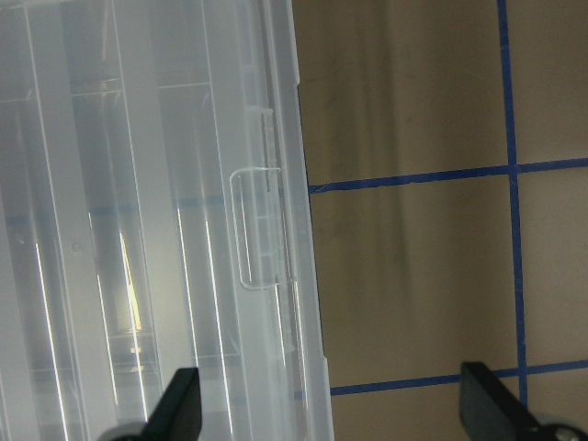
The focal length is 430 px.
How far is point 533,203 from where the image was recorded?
0.490 meters

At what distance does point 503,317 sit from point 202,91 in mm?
418

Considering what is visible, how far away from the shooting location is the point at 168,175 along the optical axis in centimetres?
36.0

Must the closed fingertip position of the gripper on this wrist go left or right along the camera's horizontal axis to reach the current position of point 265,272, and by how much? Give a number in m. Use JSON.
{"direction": "left", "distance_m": 0.035}

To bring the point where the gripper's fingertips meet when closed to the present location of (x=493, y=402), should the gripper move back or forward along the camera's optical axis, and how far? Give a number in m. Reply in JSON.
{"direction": "back", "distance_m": 0.041}

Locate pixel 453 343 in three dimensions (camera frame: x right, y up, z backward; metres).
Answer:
(0.186, -0.145, -0.505)

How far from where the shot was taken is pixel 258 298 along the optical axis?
0.341 meters

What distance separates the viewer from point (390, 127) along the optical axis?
1.571 feet

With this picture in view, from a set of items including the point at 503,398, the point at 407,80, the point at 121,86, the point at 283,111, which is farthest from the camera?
the point at 407,80

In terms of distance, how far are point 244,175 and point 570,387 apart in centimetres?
47.7

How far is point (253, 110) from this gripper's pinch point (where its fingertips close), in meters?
0.213

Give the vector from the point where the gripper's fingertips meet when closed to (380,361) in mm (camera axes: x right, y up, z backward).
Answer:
(89, -109, -346)

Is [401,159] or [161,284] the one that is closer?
[161,284]

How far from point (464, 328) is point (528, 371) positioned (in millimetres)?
97

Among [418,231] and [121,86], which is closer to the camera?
[121,86]

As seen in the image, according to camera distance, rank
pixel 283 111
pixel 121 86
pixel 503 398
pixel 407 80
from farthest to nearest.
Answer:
1. pixel 407 80
2. pixel 121 86
3. pixel 283 111
4. pixel 503 398

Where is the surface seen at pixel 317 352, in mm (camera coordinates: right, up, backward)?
(17, -105, -340)

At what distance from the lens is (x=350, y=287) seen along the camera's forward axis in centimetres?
49.6

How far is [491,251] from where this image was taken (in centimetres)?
49.5

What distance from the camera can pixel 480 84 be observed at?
1.561 feet

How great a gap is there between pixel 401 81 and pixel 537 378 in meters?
0.387

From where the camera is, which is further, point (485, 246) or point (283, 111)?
point (485, 246)

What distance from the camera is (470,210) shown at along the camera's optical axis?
1.607ft

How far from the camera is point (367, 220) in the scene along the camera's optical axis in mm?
489

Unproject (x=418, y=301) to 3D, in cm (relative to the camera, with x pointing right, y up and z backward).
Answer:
(14.3, -9.5, -49.9)

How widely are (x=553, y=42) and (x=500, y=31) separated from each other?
0.062 metres

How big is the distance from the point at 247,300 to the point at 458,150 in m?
0.299
